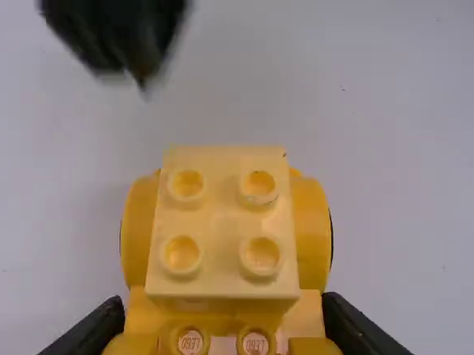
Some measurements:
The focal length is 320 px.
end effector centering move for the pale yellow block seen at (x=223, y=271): Left by 0 millimeters, then up by 27 millimeters.
